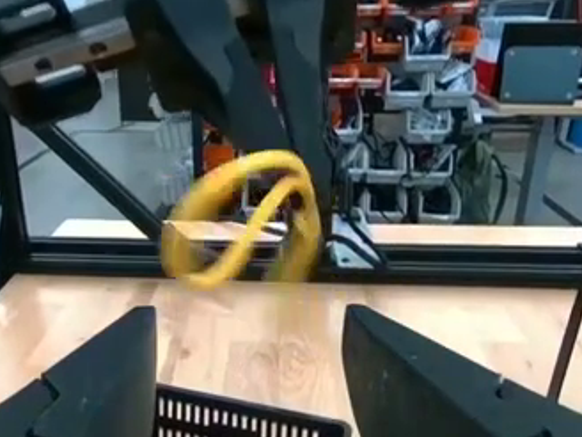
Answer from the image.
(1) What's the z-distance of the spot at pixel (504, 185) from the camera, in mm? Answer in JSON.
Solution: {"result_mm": 2829}
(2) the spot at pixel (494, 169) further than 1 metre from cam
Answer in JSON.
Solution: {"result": true}
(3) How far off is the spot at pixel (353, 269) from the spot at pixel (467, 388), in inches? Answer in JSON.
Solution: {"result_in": 23.6}
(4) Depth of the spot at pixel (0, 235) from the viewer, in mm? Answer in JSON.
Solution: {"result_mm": 632}
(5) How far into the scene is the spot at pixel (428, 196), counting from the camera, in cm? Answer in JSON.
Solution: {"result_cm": 239.4}
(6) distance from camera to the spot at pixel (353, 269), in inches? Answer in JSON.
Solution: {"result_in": 26.5}
